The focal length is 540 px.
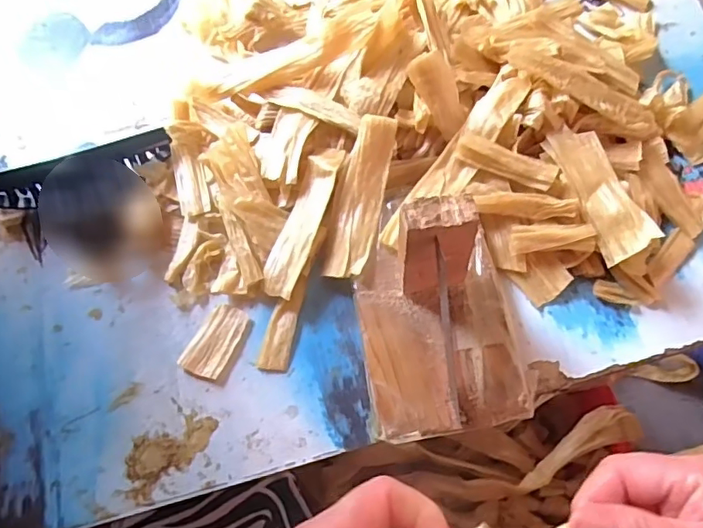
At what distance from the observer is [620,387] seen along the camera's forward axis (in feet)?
2.602

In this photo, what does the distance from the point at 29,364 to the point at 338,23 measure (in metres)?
0.293

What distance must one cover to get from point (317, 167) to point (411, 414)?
6.39 inches

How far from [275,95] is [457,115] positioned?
124 mm

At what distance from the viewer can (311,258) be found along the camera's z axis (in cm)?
33.7

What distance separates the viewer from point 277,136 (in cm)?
36.1

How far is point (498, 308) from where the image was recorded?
32.4cm

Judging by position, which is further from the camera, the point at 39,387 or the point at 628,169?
the point at 628,169

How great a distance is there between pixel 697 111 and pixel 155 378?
0.417m

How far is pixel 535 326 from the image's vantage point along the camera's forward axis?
0.340 m

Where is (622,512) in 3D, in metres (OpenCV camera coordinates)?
(0.117, 0.107, 0.233)

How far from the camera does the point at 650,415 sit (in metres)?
0.774

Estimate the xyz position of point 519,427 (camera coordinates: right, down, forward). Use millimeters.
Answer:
(148, 144, 477)

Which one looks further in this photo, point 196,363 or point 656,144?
point 656,144

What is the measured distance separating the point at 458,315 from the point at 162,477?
0.193m

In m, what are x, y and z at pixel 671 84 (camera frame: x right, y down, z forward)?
(0.237, -0.133, 0.401)

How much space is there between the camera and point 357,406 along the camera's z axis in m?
0.320

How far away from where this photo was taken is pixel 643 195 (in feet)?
1.170

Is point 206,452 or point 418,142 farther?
point 418,142

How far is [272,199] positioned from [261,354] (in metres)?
0.100

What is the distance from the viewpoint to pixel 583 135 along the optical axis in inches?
13.94
